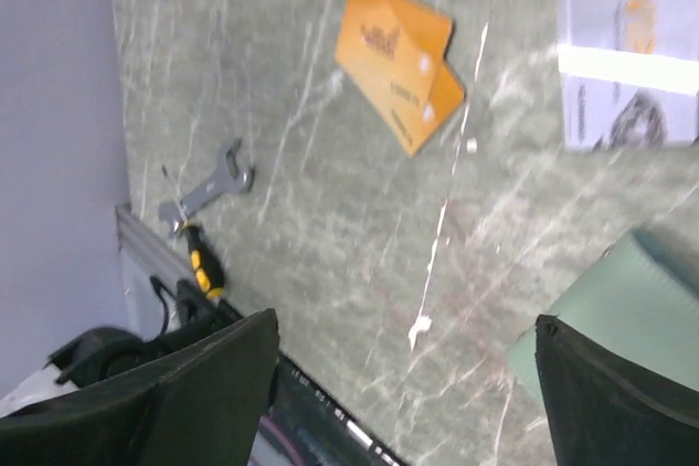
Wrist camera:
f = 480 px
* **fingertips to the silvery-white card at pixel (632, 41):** 157 mm
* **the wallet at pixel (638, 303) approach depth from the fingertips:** 42 mm
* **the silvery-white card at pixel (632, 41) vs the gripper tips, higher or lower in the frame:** higher
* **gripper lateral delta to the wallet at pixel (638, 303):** right: 103 mm
